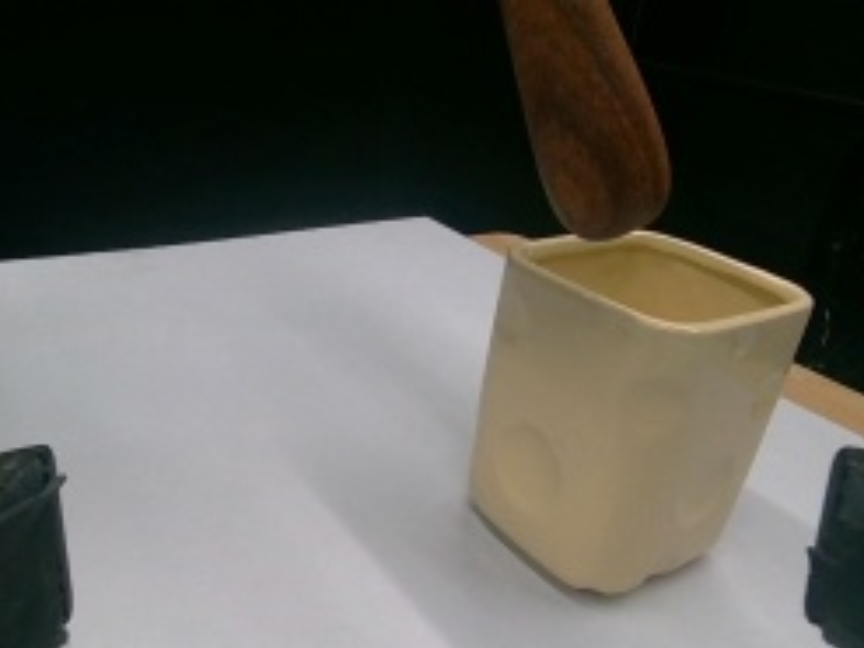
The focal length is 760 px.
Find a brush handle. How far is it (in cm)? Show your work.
Position in the image: (585, 96)
Endpoints: (530, 127), (644, 94)
Apparent size = √((644 - 530)² + (127 - 94)²) = 119 px
Actual size ≈ 2.9 cm
Distance = focal length × actual size / apparent size = 760 × 2.9 / 119 = 18.5 cm
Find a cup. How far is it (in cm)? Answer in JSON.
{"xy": [645, 334], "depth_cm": 22.0}
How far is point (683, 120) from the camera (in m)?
1.501
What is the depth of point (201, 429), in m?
0.355
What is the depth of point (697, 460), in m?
0.248
